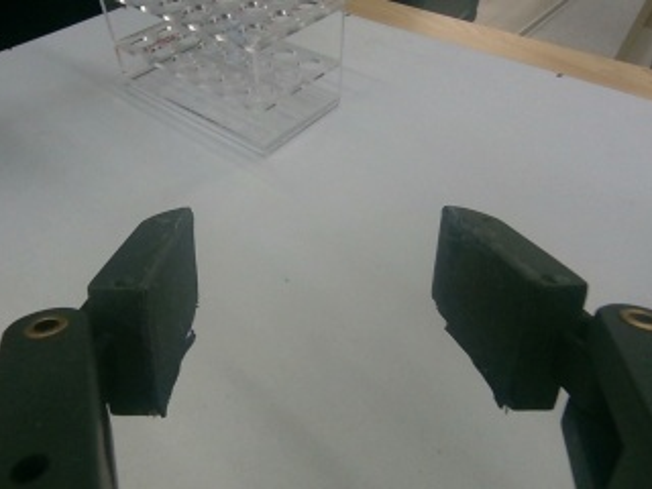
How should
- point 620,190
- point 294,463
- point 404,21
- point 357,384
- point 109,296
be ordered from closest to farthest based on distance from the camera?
point 109,296
point 294,463
point 357,384
point 620,190
point 404,21

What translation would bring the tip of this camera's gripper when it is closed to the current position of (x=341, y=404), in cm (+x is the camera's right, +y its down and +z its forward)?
(0.7, 5.7, 6.4)

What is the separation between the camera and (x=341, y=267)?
22.3 cm

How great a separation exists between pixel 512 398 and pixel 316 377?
0.365 ft

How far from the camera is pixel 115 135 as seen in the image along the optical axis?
293 millimetres

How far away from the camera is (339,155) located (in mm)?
284

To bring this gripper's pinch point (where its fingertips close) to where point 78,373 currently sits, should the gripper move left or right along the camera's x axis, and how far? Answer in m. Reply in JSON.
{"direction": "left", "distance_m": 0.032}

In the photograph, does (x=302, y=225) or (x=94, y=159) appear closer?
(x=302, y=225)

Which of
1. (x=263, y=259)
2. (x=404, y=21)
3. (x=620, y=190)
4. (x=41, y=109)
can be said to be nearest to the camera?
(x=263, y=259)

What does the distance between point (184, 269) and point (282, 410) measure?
0.102 m

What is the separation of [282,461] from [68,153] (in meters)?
0.239

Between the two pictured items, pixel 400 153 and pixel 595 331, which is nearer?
pixel 595 331

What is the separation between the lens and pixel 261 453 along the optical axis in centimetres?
16.3

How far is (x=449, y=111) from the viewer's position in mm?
322

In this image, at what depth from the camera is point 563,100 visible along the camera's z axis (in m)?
0.333

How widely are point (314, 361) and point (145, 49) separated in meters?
0.249

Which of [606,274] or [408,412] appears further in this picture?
[606,274]

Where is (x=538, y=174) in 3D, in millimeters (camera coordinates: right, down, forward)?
(127, -42, 277)

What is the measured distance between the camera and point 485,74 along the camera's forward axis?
1.173ft

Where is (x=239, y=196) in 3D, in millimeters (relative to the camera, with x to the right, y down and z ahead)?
(-51, -28, 256)

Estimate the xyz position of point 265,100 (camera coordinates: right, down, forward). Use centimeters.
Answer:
(-3.6, -8.6, 26.2)

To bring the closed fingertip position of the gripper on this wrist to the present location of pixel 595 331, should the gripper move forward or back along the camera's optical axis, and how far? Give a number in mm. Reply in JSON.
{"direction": "back", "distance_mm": 39}

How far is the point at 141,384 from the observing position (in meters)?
0.073

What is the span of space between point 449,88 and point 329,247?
0.185 meters

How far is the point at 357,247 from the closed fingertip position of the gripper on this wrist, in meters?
0.121

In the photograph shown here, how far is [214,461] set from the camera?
160 millimetres

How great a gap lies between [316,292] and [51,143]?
217 millimetres
